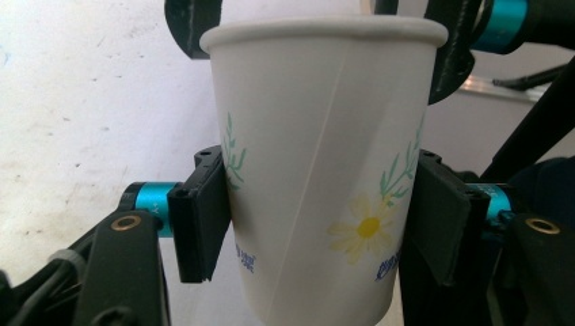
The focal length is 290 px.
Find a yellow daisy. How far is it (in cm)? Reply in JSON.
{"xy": [364, 237], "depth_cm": 6.6}
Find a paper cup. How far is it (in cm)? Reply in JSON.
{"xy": [322, 79], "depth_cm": 5.5}
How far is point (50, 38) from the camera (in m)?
0.263
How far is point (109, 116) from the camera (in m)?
0.219
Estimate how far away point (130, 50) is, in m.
0.258
